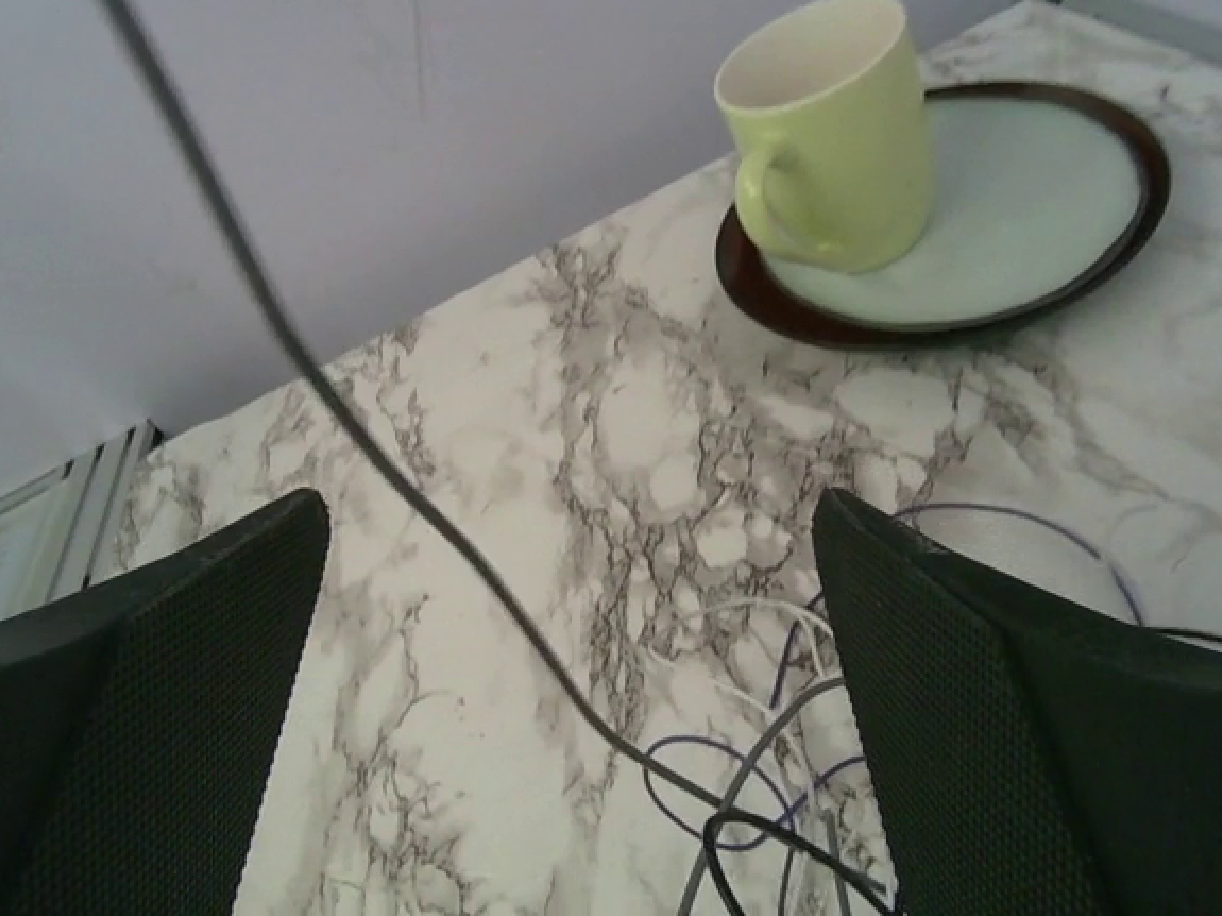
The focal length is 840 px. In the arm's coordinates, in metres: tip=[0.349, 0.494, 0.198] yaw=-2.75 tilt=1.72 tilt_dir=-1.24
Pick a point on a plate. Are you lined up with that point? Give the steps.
Plate: pixel (1050, 173)
Where the gripper would land if lowered straight down: (799, 867)
Error right in the image ≈ 0.178 m
Error up in the image ≈ 0.262 m
Image right, in the arm's axes = (cos(yaw), sin(yaw)) = (cos(-2.75), sin(-2.75)) = (-0.924, -0.382)
Image up, in the arm's axes = (-sin(yaw), cos(yaw)) = (0.382, -0.924)
Move = error right × image right + error up × image up = 0.178 × (-0.924, -0.382) + 0.262 × (0.382, -0.924) = (-0.064, -0.310) m
New position = tip + move = (0.349, 0.494) + (-0.064, -0.310) = (0.285, 0.184) m
Length of the move = √((-0.064)² + (-0.310)²) = 0.317 m
Lined up (within 0.02 m)? 0.317 ≥ 0.02, so no
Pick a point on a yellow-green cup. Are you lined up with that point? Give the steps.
Yellow-green cup: pixel (866, 194)
Where the gripper would land if lowered straight down: (799, 867)
Error right in the image ≈ 0.093 m
Error up in the image ≈ 0.231 m
Image right, in the arm's axes = (cos(yaw), sin(yaw)) = (cos(-2.75), sin(-2.75)) = (-0.924, -0.382)
Image up, in the arm's axes = (-sin(yaw), cos(yaw)) = (0.382, -0.924)
Move = error right × image right + error up × image up = 0.093 × (-0.924, -0.382) + 0.231 × (0.382, -0.924) = (0.002, -0.249) m
New position = tip + move = (0.349, 0.494) + (0.002, -0.249) = (0.351, 0.245) m
Length of the move = √(0.002² + (-0.249)²) = 0.249 m
Lined up (within 0.02 m)? 0.249 ≥ 0.02, so no
